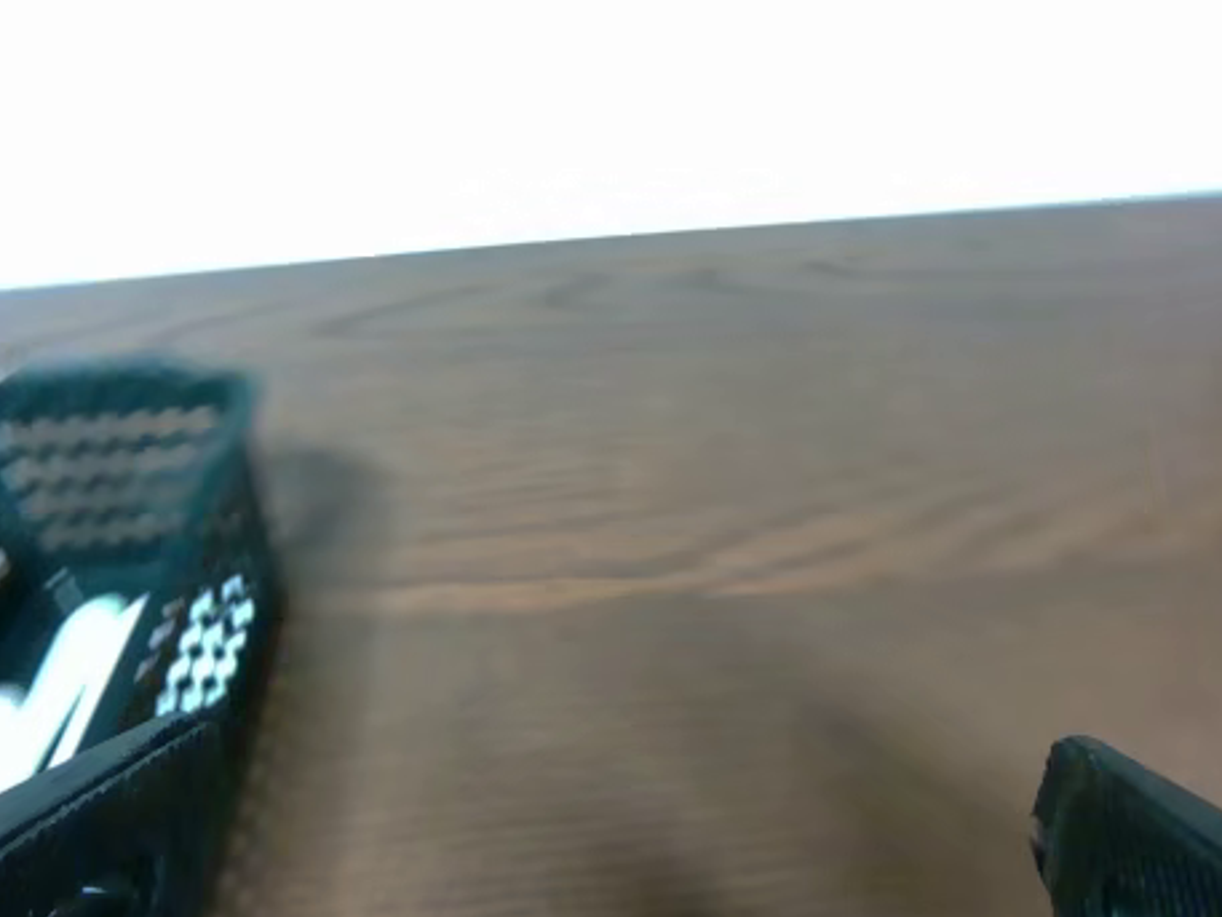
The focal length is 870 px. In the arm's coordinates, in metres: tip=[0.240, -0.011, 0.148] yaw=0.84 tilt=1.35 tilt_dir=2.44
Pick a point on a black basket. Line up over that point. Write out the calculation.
Black basket: at (46, 493)
Going straight down, the gripper lands: below the image
Error right in the image ≈ -0.239 m
Error up in the image ≈ 0.208 m
Image right, in the arm's axes = (cos(yaw), sin(yaw)) = (cos(0.84), sin(0.84)) = (0.667, 0.745)
Image up, in the arm's axes = (-sin(yaw), cos(yaw)) = (-0.745, 0.667)
Move = error right × image right + error up × image up = -0.239 × (0.667, 0.745) + 0.208 × (-0.745, 0.667) = (-0.314, -0.039) m
Target = tip + move = (0.240, -0.011) + (-0.314, -0.039) = (-0.074, -0.050) m
Length of the move = √((-0.314)² + (-0.039)²) = 0.316 m
Lined up before moving (within 0.02 m)? 0.316 ≥ 0.02, so no
